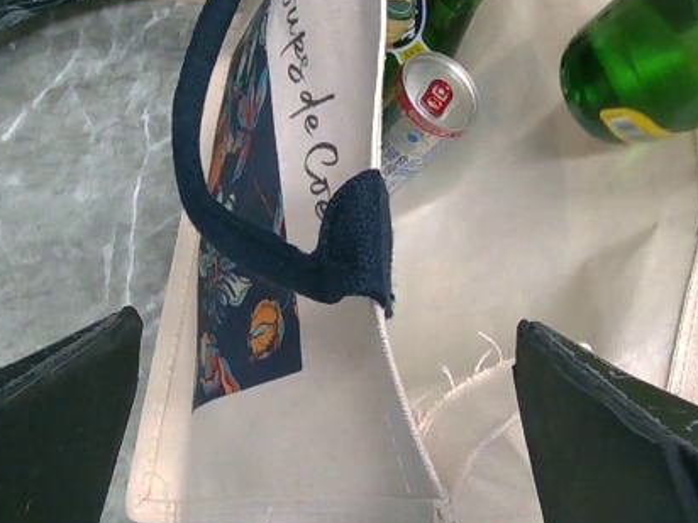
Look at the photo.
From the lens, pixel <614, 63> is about 274 millimeters away.
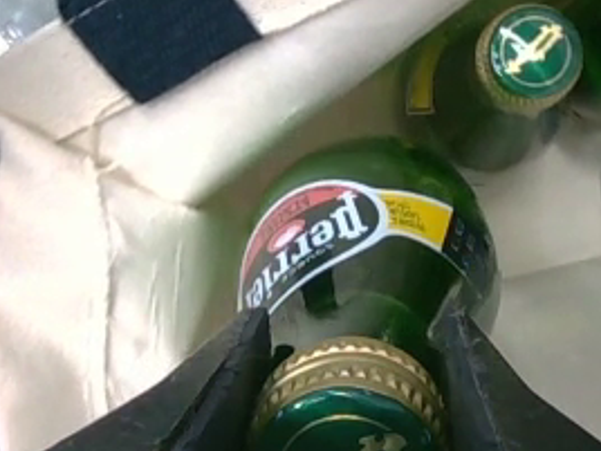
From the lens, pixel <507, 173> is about 416 millimeters away.
